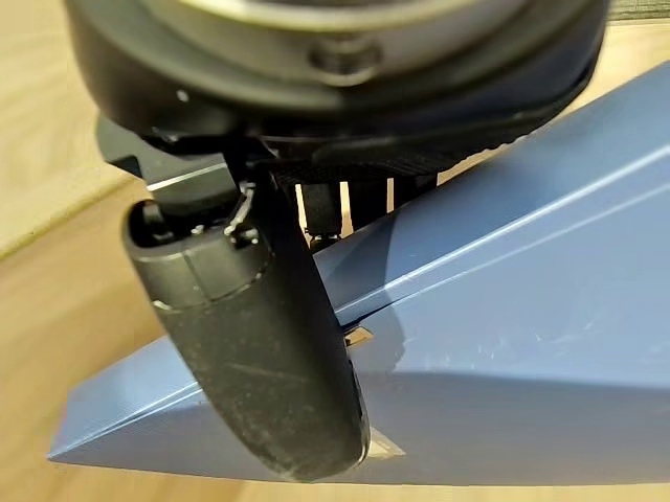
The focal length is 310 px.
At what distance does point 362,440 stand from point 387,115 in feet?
0.290

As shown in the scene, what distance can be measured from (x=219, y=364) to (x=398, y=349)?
0.053m

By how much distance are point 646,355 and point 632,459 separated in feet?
0.289

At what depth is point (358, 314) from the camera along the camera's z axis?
0.281 feet

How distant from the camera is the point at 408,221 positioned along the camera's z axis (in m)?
0.092

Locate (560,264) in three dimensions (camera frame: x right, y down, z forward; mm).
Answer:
(53, 1, 74)

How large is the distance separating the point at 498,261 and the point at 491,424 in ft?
0.274

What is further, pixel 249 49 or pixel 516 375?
pixel 516 375

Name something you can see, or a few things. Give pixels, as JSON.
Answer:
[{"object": "folder", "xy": [523, 314]}]

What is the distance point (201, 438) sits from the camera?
0.439 feet

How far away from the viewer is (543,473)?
152 millimetres

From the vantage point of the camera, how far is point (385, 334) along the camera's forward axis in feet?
0.298

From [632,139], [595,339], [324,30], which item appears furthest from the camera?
[595,339]

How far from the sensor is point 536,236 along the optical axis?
7.0 centimetres

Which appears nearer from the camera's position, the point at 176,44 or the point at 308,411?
the point at 176,44

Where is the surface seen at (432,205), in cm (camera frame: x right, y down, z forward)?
(2.8, -1.6, 9.0)

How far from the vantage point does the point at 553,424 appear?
120mm

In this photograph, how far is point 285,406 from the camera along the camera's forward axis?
73mm
